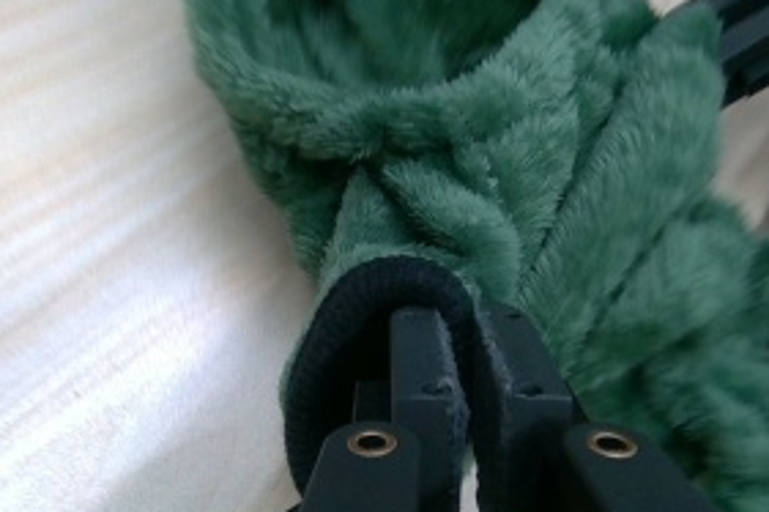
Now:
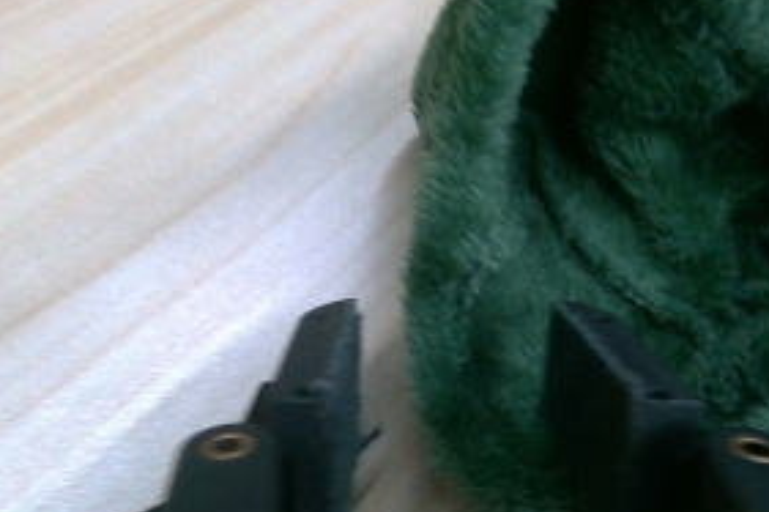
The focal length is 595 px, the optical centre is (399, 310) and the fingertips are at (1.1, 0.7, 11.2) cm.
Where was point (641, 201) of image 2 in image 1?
[362, 24]
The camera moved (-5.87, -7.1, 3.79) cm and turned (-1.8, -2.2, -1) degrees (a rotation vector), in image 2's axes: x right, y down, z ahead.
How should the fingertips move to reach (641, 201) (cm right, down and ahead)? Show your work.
Match in image 1: (362, 24)
Lens distortion: small
Without the rotation = (362, 24) rotated by (1.8, 2.2, 1) degrees = (390, 1)
Shift in x = 390 - 641 = -251 px
Pixels from centre = 390 - 399 = -9 px
Depth = (focal length · move right - pixels from centre · move ahead) / shift = (595 · (-5.87) - (-9) · 3.79) / (-251) = (-3492.65 - (-34.11)) / (-251) = -3458.54 / (-251) = 13.8 cm
Right of the camera = (x - centre x) · depth / focal length = (641 - 399) · 13.8 / 595 = 5.6 cm
Down from the camera = (y - centre y) · depth / focal length = (201 - 310) · 13.8 / 595 = -2.5 cm
Offset = (right, down, depth) - fingertips = (5.6, -2.5, 13.8) - (1.1, 0.7, 11.2) = (4.5, -3.2, 2.6) cm
Would closing now pinch that exact spot? no
